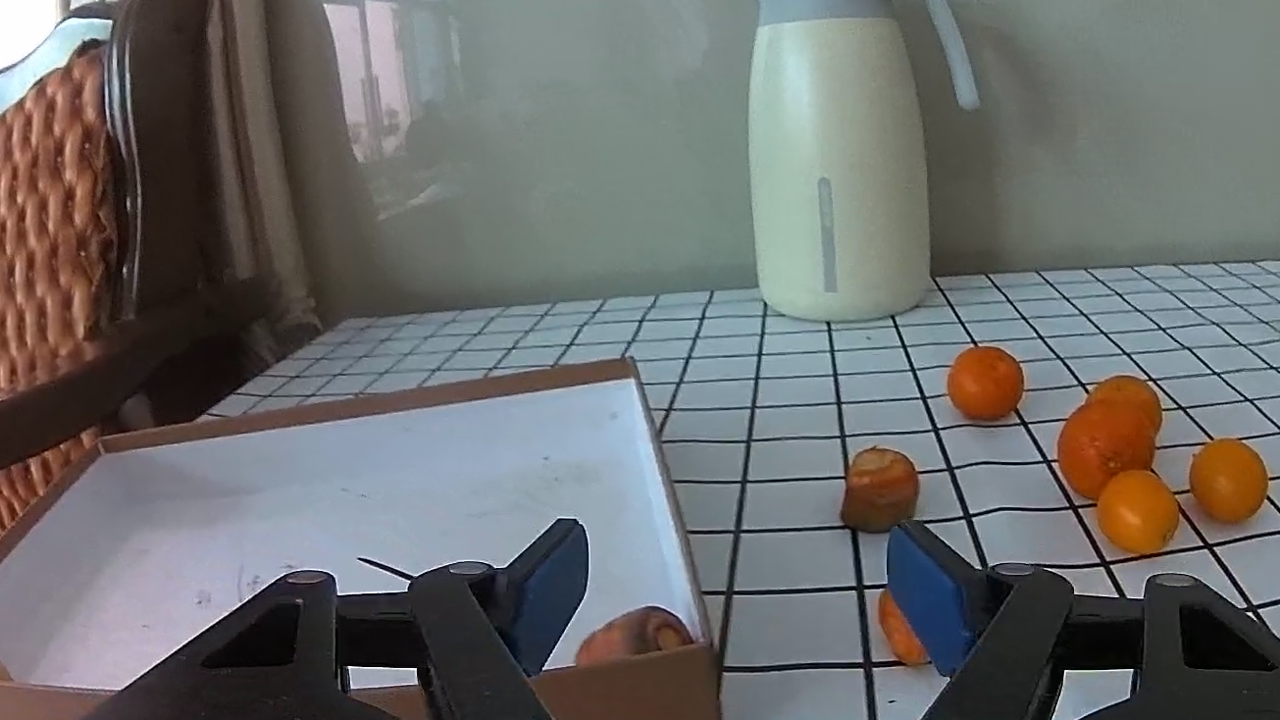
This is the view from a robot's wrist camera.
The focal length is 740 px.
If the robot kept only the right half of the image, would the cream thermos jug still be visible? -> yes
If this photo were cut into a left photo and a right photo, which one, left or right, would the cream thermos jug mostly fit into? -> right
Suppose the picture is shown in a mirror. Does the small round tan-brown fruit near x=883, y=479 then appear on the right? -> no
